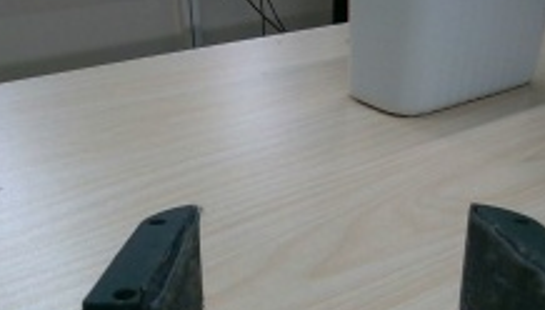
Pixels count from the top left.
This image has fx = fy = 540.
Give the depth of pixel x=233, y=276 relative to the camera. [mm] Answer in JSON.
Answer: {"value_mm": 208}
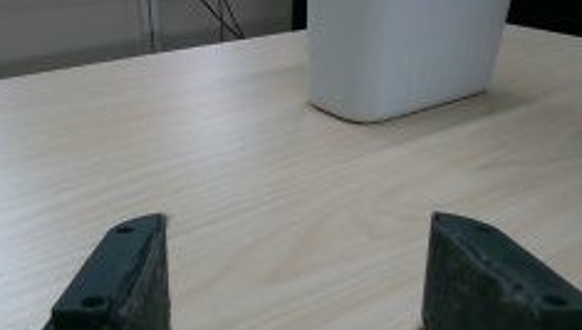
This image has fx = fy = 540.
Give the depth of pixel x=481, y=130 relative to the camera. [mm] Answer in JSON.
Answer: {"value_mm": 357}
